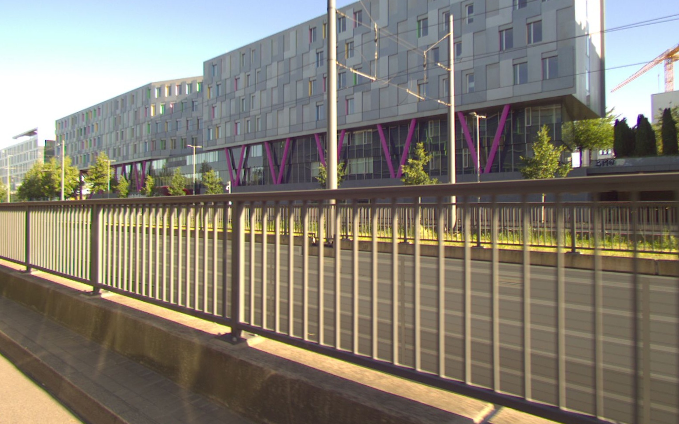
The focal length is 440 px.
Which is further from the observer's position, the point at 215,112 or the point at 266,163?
the point at 215,112

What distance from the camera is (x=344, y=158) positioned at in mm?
59900

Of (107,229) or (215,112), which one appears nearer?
(107,229)

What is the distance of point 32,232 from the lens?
601 centimetres

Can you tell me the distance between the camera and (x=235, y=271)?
15.5 meters

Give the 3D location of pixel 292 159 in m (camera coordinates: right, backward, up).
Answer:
(-7.13, -66.27, 7.87)

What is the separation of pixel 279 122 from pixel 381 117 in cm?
1894

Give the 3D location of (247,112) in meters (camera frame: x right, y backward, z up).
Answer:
(-15.15, -71.14, 15.88)

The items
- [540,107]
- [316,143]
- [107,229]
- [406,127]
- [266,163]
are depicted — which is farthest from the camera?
[266,163]

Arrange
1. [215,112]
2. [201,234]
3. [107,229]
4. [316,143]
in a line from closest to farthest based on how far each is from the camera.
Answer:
[107,229]
[201,234]
[316,143]
[215,112]

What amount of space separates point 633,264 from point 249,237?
1095 cm

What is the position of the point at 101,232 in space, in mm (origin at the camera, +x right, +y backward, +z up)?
(-2416, -4377, -198)

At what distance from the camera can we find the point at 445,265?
10.4 meters

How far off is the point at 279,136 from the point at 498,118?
32.3 meters

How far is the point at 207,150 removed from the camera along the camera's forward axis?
78.6 metres

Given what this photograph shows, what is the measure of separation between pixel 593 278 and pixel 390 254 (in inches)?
180

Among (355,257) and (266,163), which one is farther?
(266,163)

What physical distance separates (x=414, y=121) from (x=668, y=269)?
1798 inches

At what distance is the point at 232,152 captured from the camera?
74.9 m

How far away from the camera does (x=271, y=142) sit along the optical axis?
222ft

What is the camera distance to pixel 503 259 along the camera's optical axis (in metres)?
9.72

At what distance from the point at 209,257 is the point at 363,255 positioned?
727 cm

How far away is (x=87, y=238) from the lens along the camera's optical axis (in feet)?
15.4
